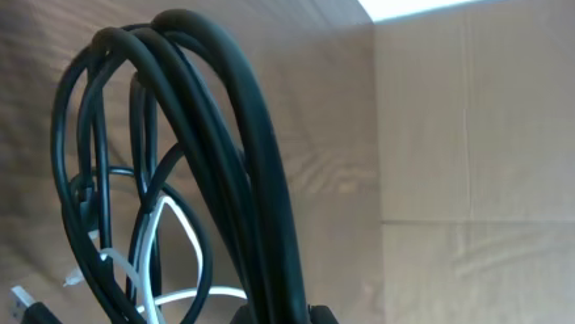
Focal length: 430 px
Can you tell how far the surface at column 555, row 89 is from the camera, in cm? It's 77.4 centimeters away.
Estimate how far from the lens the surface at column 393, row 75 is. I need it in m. I'd estimate 0.890 meters.
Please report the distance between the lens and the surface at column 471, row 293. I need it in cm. I'd estimate 81.7 centimeters.
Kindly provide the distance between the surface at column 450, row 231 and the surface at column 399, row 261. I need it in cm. Roughly 11.9 centimeters in a straight line.
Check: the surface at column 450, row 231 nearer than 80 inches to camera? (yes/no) yes
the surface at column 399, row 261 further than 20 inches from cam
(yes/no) yes
